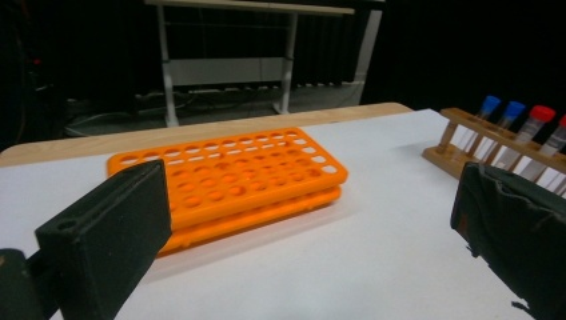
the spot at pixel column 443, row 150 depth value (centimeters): 46.4
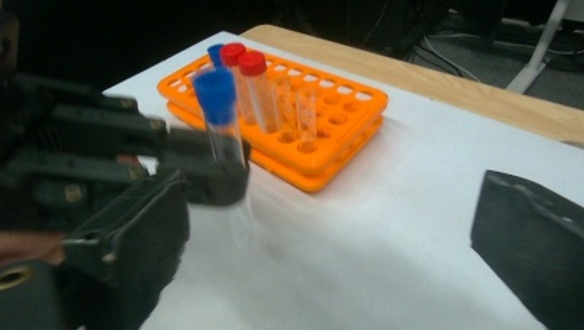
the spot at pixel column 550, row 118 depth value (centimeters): 35.6
